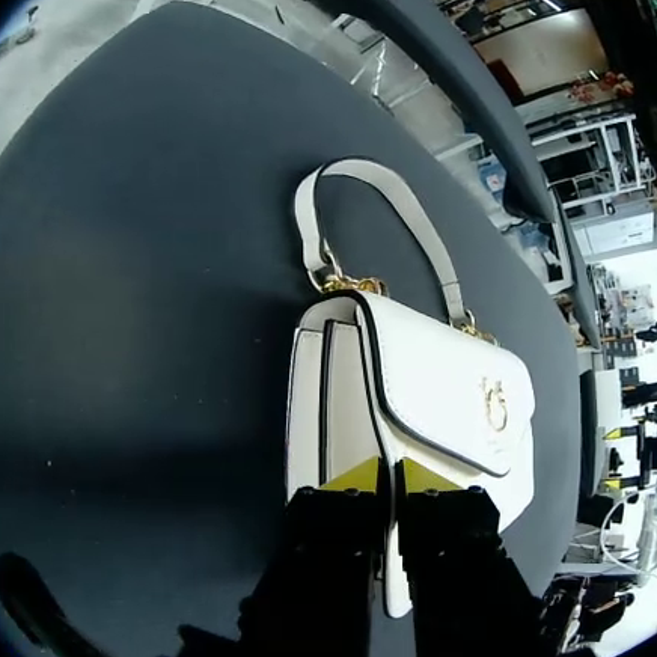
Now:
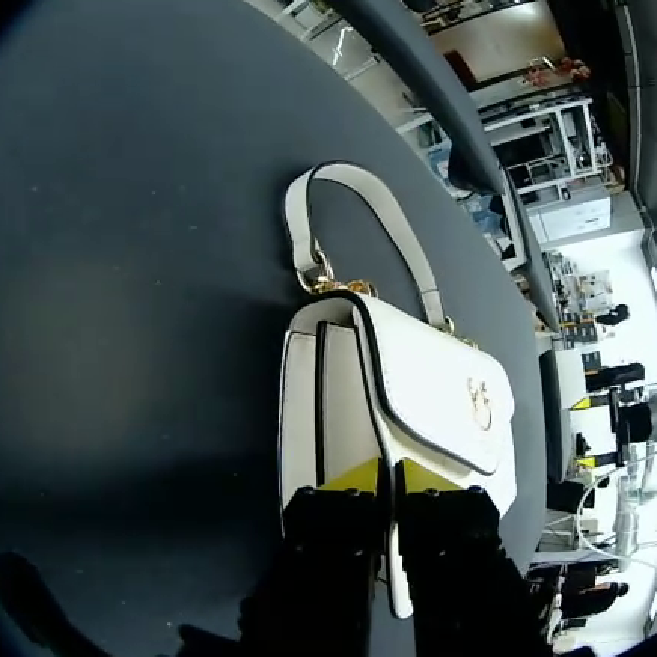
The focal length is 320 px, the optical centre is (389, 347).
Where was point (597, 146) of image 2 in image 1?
[641, 162]
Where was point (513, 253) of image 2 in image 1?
[560, 273]
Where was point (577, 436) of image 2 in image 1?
[611, 450]
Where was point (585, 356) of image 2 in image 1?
[624, 371]
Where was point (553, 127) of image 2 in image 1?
[599, 142]
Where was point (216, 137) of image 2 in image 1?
[379, 265]
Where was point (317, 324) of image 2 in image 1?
moved
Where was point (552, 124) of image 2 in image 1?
[597, 139]
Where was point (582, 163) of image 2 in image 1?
[626, 178]
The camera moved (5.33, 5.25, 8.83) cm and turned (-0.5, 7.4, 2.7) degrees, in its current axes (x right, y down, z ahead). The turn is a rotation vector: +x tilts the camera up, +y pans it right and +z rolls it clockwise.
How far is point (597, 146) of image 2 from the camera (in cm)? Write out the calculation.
Same point in image 1: (641, 162)
Lens distortion: too large to triangulate
Depth ≈ 278.7 cm
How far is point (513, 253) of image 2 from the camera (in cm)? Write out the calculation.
Same point in image 1: (560, 273)
Lens distortion: too large to triangulate
Depth ≈ 155.5 cm
